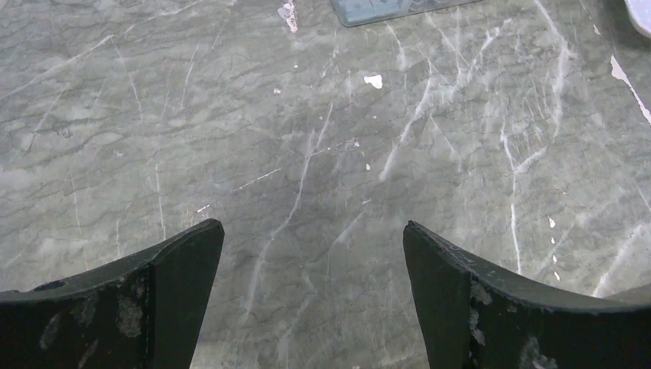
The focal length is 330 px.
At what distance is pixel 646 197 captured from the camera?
19.9cm

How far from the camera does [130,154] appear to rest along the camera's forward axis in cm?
18.7

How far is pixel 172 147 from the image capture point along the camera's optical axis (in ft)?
0.62

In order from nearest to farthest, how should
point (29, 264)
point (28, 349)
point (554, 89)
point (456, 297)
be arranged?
point (28, 349), point (456, 297), point (29, 264), point (554, 89)

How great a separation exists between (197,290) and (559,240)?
0.19m

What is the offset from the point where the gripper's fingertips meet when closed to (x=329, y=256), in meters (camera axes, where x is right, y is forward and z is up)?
(0.009, 0.025, -0.019)

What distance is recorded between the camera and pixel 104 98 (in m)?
0.20

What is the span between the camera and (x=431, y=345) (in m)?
0.11

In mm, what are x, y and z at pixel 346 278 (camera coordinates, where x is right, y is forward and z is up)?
(11, 171, -47)

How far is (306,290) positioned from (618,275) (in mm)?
172

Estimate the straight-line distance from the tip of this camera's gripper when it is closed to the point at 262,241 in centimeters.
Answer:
3.8

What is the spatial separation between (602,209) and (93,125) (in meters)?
0.30

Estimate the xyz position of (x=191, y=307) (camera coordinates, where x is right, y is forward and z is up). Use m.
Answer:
(-0.047, 0.116, -0.043)

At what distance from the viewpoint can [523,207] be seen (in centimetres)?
19.2

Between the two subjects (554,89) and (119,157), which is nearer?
(119,157)

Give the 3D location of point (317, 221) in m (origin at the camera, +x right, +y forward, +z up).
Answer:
(-0.004, 0.180, -0.019)

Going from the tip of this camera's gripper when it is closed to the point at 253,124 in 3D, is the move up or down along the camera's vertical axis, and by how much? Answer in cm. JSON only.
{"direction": "up", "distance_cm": 5.4}

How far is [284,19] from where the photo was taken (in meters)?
0.23

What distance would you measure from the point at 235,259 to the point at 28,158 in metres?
0.13

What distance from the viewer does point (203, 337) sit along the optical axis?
0.16 meters

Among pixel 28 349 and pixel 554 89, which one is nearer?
pixel 28 349

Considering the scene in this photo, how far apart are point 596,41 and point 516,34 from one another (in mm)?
62

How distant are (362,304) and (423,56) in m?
0.17

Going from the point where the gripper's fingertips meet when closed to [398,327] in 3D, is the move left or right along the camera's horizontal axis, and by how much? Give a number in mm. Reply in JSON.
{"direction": "right", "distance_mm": 43}

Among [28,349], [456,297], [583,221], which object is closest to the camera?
[28,349]

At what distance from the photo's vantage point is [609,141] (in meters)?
0.21

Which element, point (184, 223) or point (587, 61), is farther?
point (587, 61)
